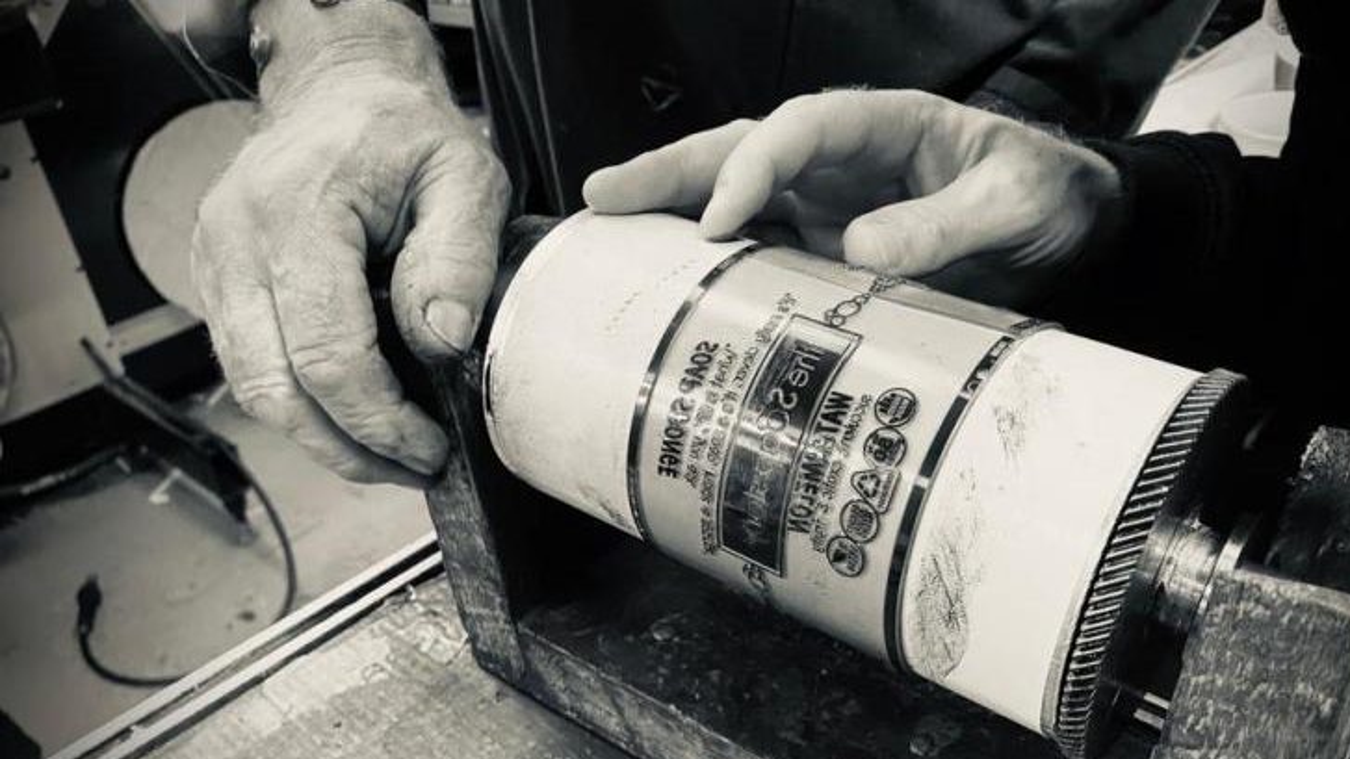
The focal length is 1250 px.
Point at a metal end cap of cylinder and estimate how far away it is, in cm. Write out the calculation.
Location: (1129, 559)
Endpoints: (1059, 748), (1219, 370)
Size in the image = sqrt((1219 - 1059)**2 + (748 - 370)**2) = 410 px
Actual size ~ 11.5 cm
Distance from the camera = focal length * actual size / size in the image = 1250 * 11.5 / 410 = 35.1 cm
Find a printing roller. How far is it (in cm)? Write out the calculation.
Location: (869, 453)
Endpoints: (496, 320), (1209, 581)
Size in the image = sqrt((1209 - 496)**2 + (581 - 320)**2) = 759 px
Actual size ~ 23.0 cm
Distance from the camera = focal length * actual size / size in the image = 1250 * 23.0 / 759 = 37.9 cm
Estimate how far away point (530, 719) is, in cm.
50.3
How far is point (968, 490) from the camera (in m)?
0.357
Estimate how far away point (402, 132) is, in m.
0.467
